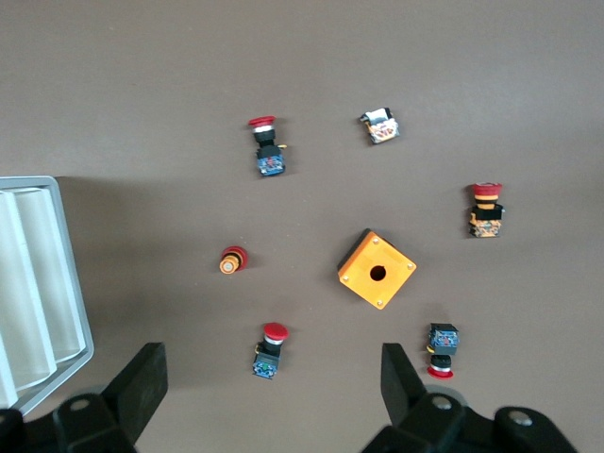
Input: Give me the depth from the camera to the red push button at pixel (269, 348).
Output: 542 mm
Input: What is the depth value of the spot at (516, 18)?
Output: 484 mm
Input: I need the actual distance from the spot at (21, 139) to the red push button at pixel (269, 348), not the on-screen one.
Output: 470 mm
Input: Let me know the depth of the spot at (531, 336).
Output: 563 mm
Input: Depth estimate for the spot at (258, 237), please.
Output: 542 mm
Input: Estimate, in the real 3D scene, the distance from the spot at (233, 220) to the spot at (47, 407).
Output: 448 mm
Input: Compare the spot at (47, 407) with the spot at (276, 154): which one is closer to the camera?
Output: the spot at (276, 154)
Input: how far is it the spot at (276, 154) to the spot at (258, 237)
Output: 126 mm
